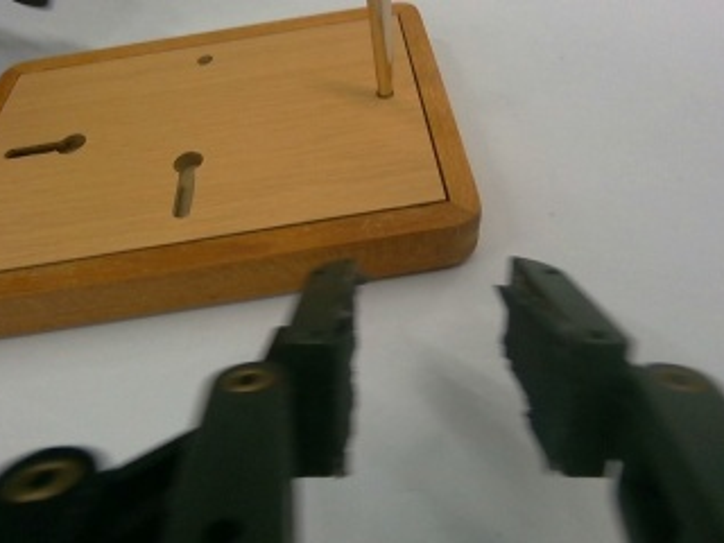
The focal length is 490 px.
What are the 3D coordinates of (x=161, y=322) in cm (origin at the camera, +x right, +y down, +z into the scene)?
(-6.2, 1.6, 15.7)

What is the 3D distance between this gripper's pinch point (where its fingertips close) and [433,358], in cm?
3.1

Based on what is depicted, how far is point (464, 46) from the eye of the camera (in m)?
0.213

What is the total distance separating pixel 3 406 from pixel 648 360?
0.596ft

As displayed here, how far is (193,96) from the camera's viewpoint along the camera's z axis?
7.15 inches

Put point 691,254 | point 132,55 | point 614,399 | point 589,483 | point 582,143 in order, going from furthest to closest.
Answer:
point 132,55, point 582,143, point 691,254, point 589,483, point 614,399

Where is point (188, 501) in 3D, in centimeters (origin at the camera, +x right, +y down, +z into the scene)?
(-1.7, 2.3, 5.0)

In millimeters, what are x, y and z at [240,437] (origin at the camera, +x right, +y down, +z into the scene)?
(-14, 19, 58)

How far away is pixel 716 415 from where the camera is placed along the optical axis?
0.058m

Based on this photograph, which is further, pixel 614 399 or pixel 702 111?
pixel 702 111

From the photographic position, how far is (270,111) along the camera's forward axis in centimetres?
17.1

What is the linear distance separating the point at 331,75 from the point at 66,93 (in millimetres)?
101

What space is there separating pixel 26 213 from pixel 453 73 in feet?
0.536

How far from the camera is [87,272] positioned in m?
0.143

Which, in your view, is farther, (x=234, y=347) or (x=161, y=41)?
(x=161, y=41)

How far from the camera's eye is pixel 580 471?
0.075 meters

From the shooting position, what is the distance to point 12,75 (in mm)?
204

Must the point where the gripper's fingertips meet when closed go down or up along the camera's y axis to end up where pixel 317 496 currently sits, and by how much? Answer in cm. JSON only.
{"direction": "down", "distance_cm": 4.9}

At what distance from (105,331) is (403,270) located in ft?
0.311

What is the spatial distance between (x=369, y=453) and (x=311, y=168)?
0.279 ft

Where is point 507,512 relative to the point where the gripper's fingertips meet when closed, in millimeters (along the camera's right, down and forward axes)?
(19, 50, 1)

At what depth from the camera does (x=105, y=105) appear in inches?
7.26

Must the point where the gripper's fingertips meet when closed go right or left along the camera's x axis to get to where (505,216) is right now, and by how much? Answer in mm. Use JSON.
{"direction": "right", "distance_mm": 32}

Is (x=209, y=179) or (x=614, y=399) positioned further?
(x=209, y=179)

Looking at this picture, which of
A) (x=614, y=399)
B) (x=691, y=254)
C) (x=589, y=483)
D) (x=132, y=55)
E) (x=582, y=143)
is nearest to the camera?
(x=614, y=399)

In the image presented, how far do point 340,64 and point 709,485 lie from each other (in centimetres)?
17.2

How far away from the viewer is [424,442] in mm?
125
